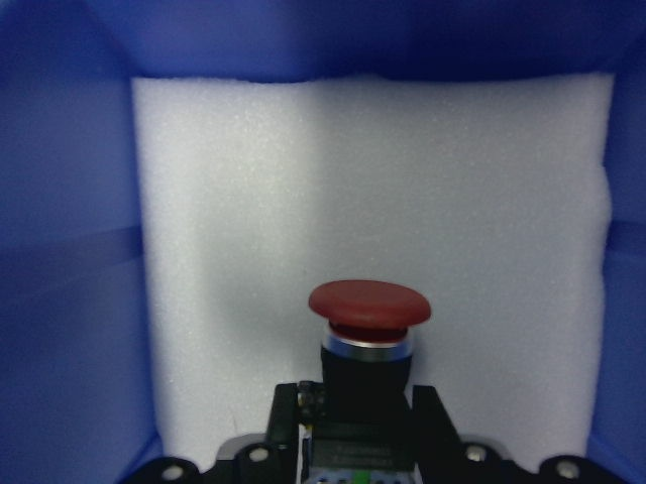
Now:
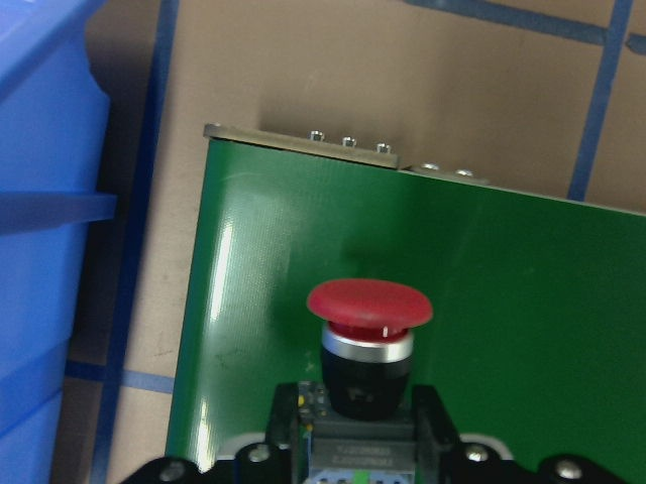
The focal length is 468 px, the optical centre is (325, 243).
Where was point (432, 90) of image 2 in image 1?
out of view
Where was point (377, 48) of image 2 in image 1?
out of view
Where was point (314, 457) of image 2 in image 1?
moved
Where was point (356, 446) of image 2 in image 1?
moved
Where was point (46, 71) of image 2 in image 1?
out of view
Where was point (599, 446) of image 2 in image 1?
out of view
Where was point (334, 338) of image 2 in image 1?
moved
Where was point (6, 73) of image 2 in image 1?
out of view
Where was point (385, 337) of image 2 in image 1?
moved
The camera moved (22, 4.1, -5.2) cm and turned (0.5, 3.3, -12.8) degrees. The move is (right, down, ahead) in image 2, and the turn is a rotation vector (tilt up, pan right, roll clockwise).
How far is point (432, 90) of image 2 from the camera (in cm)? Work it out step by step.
Same point in image 1: out of view, so can't triangulate
Depth by eye ~ 25.6 cm
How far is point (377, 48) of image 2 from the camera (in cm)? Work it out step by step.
Same point in image 1: out of view, so can't triangulate
Depth by eye ~ 25.4 cm
